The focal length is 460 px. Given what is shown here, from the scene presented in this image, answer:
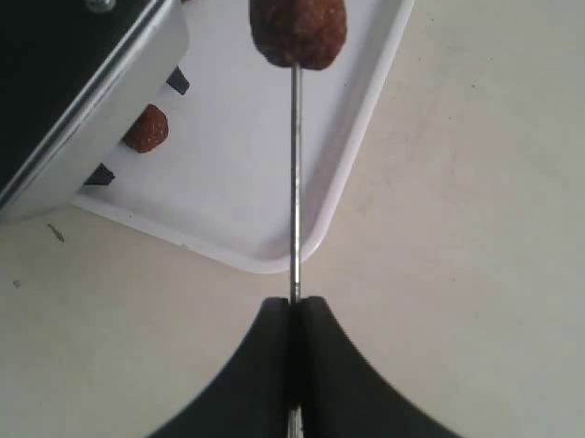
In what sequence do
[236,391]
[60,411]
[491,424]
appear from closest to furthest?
[236,391] < [491,424] < [60,411]

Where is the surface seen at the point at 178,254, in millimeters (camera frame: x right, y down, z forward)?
(-57, 18, 234)

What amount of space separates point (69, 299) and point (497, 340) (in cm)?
20.5

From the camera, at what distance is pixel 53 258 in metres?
0.242

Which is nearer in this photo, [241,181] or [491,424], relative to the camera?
[491,424]

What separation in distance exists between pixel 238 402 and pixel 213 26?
233 millimetres

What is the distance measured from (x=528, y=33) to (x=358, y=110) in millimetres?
97

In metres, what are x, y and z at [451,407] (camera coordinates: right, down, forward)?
(0.069, 0.081, 0.205)

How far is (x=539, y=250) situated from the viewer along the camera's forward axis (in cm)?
21.5

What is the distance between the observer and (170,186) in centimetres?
24.1

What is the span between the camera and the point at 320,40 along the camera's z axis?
0.327 ft

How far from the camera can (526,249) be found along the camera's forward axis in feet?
0.706

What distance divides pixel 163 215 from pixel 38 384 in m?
0.100

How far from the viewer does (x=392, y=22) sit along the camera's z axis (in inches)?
9.60

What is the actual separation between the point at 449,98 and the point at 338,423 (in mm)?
205

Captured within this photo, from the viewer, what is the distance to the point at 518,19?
0.240m

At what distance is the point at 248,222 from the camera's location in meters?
0.232

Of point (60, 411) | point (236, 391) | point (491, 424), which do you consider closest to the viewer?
point (236, 391)

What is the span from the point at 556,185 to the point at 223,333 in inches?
6.77

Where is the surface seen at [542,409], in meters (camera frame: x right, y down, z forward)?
(0.106, 0.081, 0.201)

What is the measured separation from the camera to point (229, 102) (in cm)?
24.7

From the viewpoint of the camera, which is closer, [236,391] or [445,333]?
[236,391]

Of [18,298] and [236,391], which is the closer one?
[236,391]
